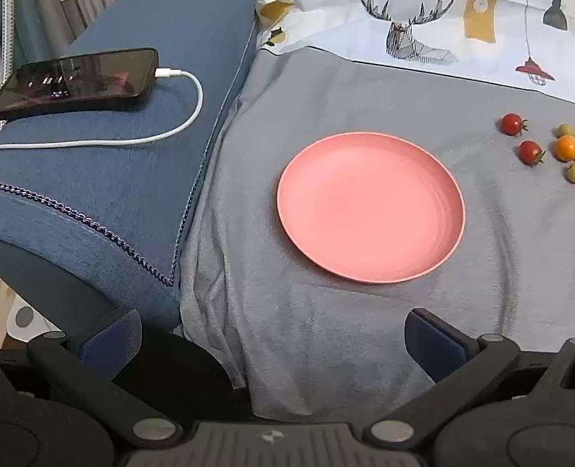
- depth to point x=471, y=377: 0.078 m
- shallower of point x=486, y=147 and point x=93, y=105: Point x=93, y=105
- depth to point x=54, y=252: 0.246 m
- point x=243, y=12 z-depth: 0.547 m
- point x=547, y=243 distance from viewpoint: 0.398 m
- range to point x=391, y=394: 0.330 m
